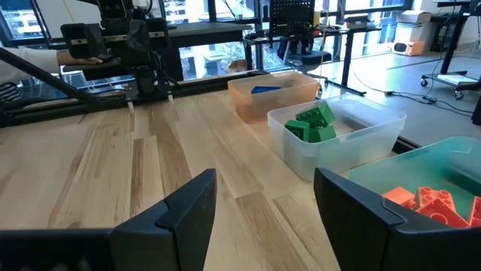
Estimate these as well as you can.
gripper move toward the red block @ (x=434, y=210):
right: 18.8 centimeters, down: 10.5 centimeters, forward: 11.3 centimeters
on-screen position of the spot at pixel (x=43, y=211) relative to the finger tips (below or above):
below
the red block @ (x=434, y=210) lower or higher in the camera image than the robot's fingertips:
lower
